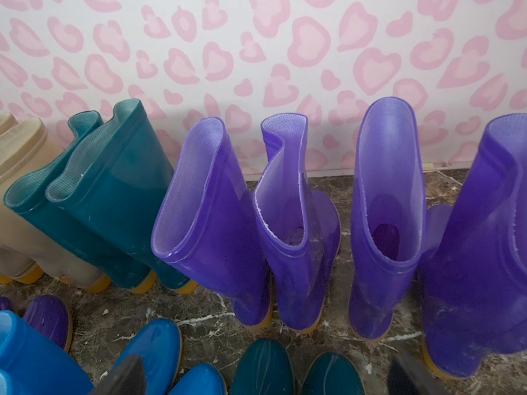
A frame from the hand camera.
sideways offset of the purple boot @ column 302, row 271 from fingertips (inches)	right 1.3
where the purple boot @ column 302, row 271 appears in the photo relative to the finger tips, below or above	above
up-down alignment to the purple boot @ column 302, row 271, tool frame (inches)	down 2.8
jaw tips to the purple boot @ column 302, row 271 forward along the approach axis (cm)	13.8
